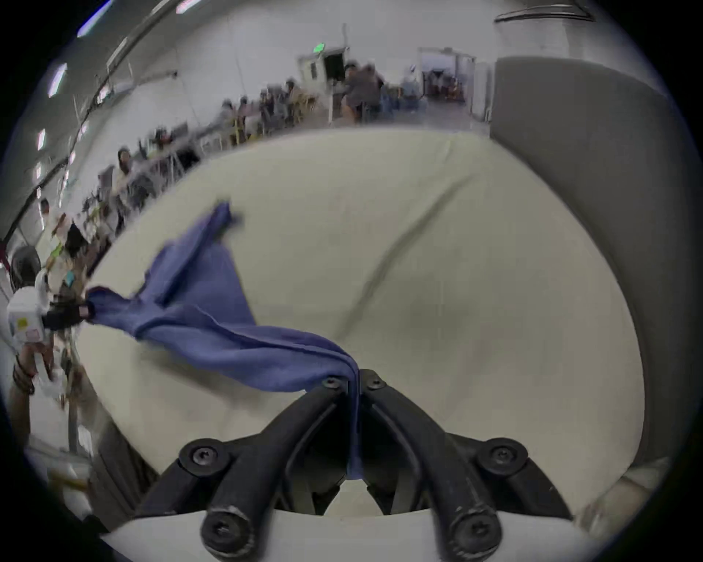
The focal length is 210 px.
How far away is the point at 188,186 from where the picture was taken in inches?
24.02

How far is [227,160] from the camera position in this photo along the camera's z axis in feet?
2.320

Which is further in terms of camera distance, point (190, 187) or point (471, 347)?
point (190, 187)

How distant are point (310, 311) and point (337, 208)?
21.4cm

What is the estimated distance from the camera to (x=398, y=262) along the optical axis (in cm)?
28.1

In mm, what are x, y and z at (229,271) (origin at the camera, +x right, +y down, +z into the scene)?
(-197, -15, 300)

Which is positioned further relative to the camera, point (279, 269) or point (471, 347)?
point (279, 269)

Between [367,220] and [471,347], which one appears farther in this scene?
[367,220]

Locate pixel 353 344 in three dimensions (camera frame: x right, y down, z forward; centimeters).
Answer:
(0.2, 6.9, 21.9)

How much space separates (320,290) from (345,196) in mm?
224

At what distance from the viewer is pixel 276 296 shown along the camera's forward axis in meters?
0.264

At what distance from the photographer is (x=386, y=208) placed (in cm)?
35.9

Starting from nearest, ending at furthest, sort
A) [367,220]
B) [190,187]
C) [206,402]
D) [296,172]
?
1. [206,402]
2. [367,220]
3. [296,172]
4. [190,187]

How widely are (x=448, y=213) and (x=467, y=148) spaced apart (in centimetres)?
47.1

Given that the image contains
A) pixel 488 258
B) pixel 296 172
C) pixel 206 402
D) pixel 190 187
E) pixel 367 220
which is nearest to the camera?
pixel 206 402

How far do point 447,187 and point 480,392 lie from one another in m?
0.397

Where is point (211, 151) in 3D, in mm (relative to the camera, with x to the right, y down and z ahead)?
(-894, -828, 961)

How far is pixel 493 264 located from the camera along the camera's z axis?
0.871 feet

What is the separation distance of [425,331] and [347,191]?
1.053ft

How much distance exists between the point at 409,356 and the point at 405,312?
53 mm

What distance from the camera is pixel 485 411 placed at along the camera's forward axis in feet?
0.521

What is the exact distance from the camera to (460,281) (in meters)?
0.254

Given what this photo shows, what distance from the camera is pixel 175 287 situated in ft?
0.970
